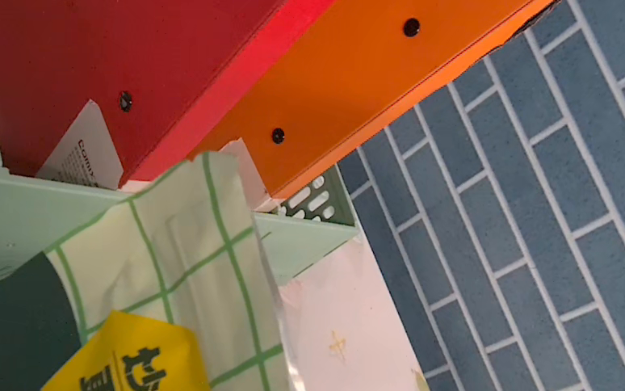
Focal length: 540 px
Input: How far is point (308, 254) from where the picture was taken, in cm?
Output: 41.2
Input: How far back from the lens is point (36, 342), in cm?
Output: 13.0
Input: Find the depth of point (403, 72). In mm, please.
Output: 295
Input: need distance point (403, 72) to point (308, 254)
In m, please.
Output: 0.162
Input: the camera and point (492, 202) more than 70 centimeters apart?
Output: no
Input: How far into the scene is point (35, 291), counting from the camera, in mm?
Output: 136
